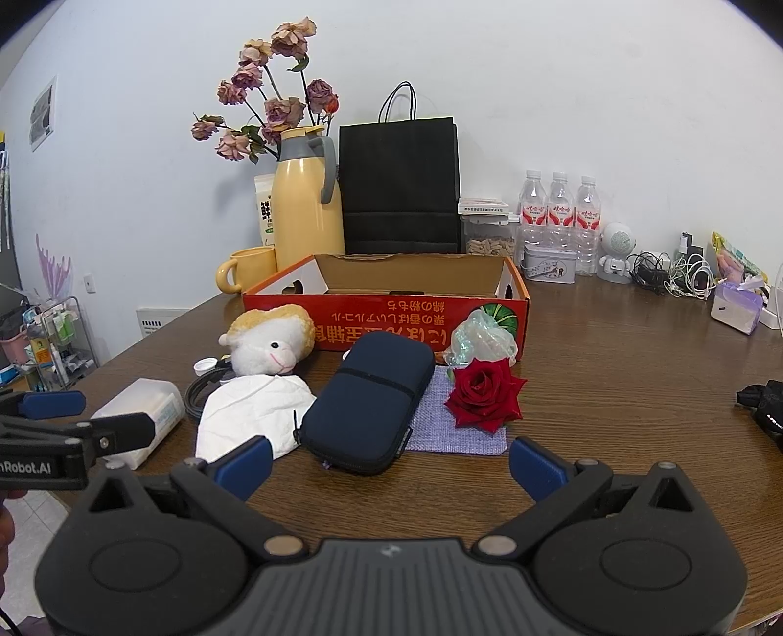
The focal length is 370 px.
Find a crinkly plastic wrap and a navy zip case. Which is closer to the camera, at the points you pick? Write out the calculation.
Crinkly plastic wrap: at (482, 338), depth ≈ 32.3 cm
Navy zip case: at (372, 406), depth ≈ 26.2 cm
Comparison: 26.2 < 32.3
Answer: navy zip case
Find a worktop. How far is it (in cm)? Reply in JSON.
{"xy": [612, 372], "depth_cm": 35.1}
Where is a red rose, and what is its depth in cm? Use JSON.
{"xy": [485, 394], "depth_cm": 25.6}
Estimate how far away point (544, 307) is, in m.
0.536
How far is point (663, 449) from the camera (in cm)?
23.4
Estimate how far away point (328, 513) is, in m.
0.213
